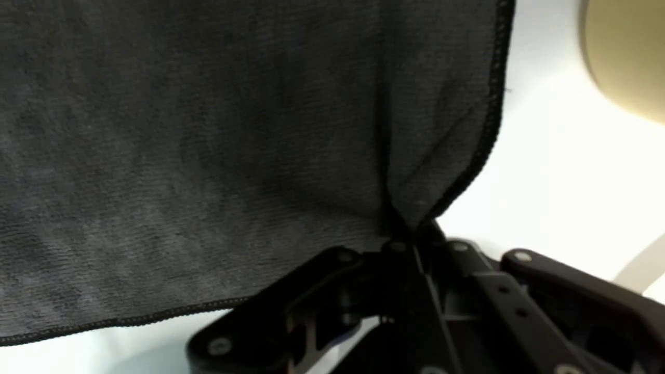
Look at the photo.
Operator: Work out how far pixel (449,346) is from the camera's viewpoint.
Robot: Roughly 7.6 centimetres from the viewpoint.
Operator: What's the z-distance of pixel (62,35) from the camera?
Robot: I'd estimate 13.5 centimetres.
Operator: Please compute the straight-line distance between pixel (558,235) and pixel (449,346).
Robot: That's roughly 13.7 centimetres.
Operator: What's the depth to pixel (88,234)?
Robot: Roughly 16.5 centimetres.
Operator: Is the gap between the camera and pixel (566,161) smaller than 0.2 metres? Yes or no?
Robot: Yes.
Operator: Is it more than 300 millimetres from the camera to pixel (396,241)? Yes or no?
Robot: No.
